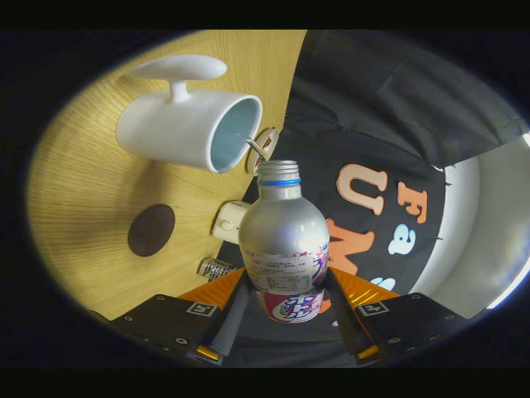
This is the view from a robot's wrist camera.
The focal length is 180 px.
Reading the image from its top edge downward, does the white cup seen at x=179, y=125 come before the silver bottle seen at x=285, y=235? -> Yes.
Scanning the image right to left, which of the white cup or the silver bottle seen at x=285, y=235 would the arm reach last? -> The white cup.
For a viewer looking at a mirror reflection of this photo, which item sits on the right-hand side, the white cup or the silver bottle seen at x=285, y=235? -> The white cup.
